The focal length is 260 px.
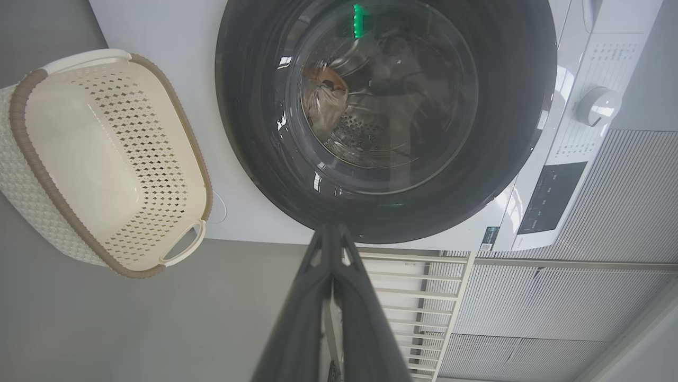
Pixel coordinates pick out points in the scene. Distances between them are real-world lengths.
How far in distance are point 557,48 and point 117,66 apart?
551 millimetres

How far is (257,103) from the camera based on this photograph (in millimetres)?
386

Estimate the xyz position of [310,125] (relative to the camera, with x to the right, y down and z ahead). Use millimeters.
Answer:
(-52, -112, 492)

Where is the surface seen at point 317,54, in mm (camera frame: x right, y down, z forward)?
(-32, -207, 411)

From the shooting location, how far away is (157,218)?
18.20 inches

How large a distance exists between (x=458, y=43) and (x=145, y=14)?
45.3cm

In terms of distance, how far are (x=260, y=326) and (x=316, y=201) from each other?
0.75m

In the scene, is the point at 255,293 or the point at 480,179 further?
the point at 255,293

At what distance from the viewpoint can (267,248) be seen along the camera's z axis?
1027 mm

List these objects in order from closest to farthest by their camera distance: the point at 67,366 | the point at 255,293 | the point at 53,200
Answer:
the point at 53,200
the point at 67,366
the point at 255,293

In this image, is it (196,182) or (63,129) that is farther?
(196,182)

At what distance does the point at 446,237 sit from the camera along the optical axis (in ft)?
1.65

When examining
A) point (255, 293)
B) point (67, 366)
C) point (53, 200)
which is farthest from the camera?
point (255, 293)

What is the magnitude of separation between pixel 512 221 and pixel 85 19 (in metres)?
0.79

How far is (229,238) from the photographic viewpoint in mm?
593

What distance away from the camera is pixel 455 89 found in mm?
385

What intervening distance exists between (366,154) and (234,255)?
1.849 feet

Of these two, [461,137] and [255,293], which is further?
[255,293]

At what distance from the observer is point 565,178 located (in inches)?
16.37

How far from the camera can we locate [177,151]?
45.8 cm

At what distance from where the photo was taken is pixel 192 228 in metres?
0.47

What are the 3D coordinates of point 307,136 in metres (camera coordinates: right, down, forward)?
(-0.055, -0.089, 0.472)

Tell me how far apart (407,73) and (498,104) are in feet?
0.48
